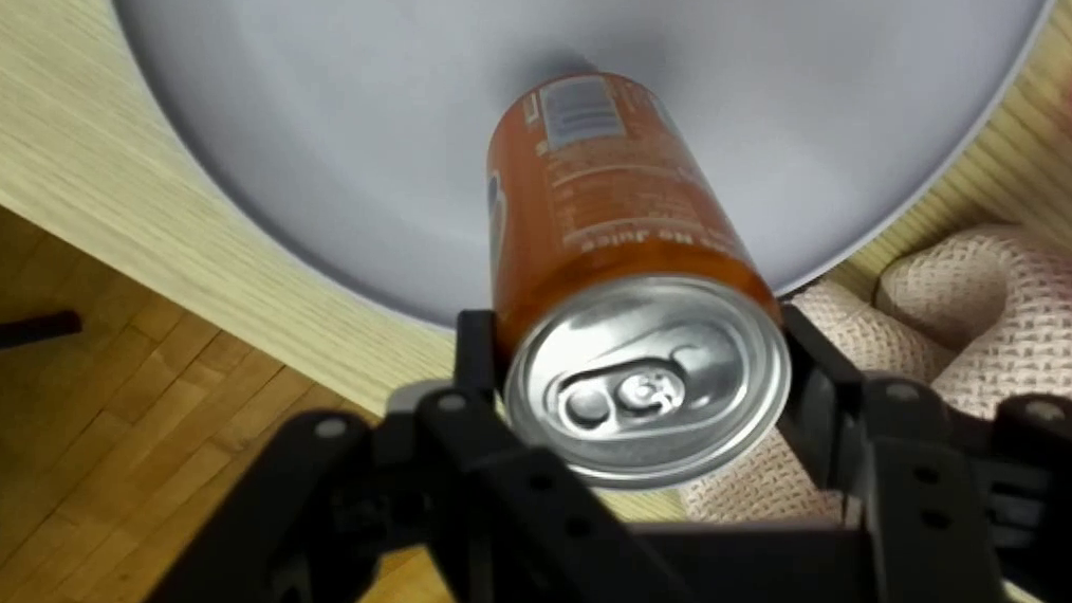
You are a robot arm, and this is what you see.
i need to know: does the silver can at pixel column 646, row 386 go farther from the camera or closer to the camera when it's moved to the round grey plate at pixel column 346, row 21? Farther
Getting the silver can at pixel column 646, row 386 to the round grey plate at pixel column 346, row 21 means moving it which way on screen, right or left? Left
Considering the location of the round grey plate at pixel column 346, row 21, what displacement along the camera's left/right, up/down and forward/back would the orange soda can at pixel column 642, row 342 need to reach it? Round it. Left 3 inches, up 3 inches, forward 4 inches
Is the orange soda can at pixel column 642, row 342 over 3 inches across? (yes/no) No
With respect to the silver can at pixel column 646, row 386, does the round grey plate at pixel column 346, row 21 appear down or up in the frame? Up
